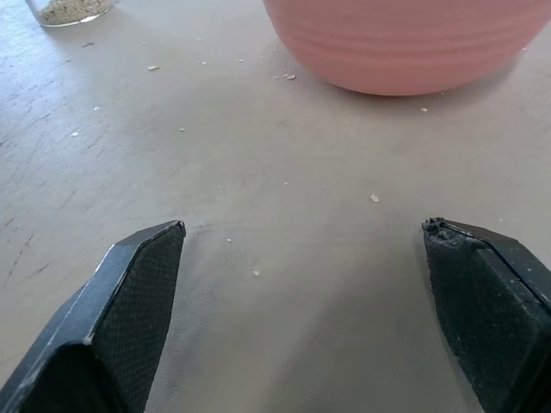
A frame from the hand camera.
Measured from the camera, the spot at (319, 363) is 3.4 in away.
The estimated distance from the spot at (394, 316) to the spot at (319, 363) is 0.9 in.
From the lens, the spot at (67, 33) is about 10.7 in away.
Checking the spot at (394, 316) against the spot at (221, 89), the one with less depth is the spot at (394, 316).
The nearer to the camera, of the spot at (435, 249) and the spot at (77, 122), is the spot at (435, 249).
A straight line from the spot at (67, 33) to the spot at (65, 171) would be 7.6 in long.
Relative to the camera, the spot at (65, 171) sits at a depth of 5.8 in.
